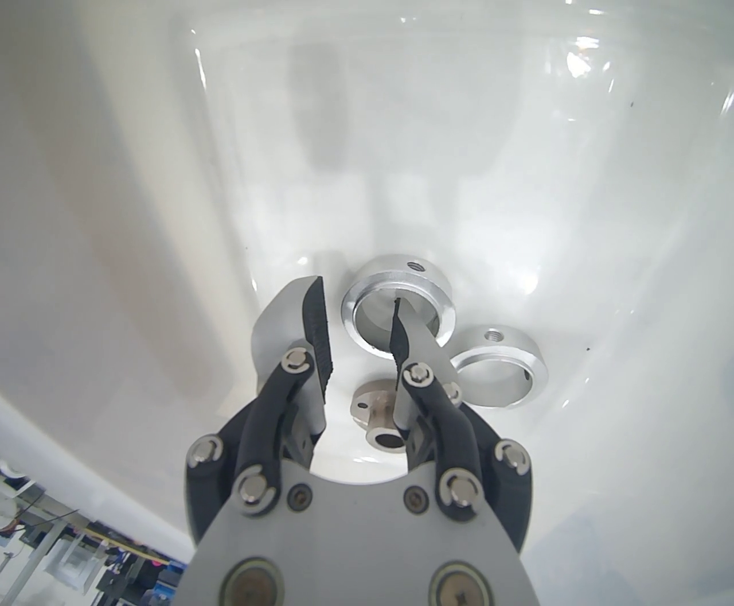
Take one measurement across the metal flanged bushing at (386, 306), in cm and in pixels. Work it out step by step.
True size: about 4.8 cm
Edges: (341, 318), (451, 291)
Size in the image = sqrt((451 - 341)^2 + (318 - 291)^2) = 113 px
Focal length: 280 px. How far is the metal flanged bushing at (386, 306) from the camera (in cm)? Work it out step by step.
Depth = focal length * true size / size in the image = 280 * 4.8 / 113 = 11.9 cm
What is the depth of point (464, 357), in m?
0.13
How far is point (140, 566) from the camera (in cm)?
281.2
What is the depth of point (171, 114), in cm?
9.8
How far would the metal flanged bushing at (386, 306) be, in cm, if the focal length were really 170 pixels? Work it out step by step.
Depth = focal length * true size / size in the image = 170 * 4.8 / 113 = 7.2 cm
